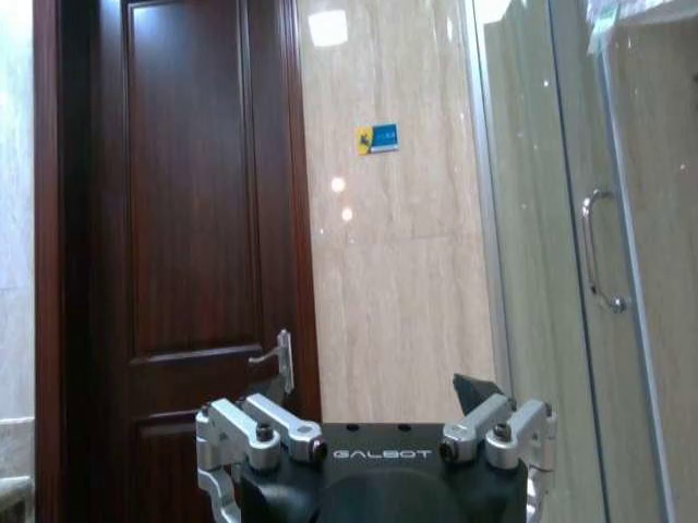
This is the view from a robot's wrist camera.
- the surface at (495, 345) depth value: 991 millimeters
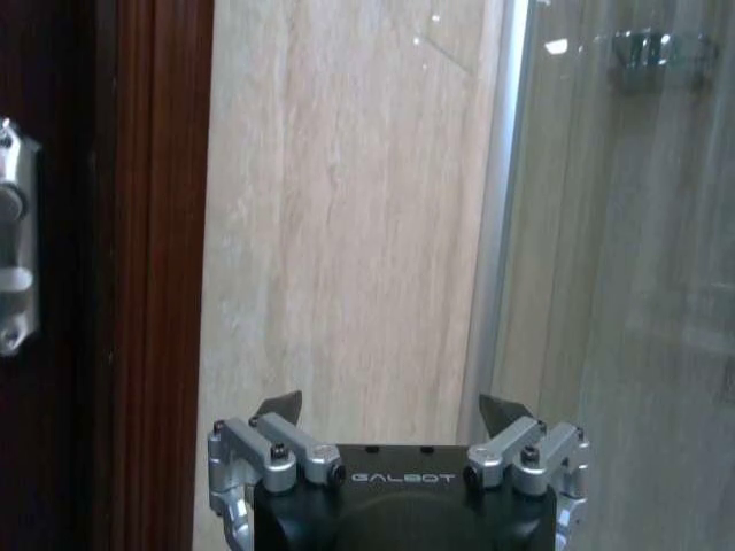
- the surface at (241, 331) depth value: 398 millimeters
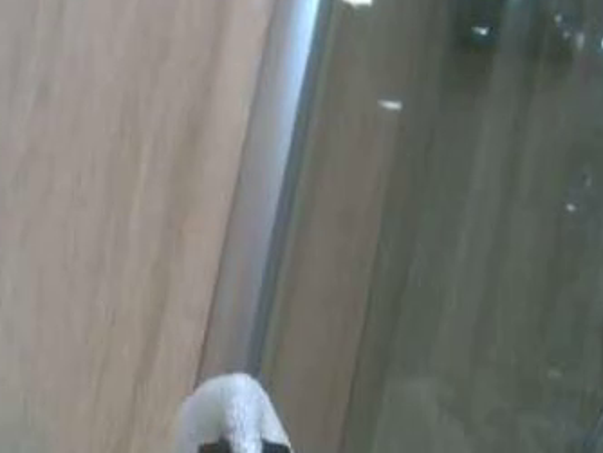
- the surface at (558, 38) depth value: 494 millimeters
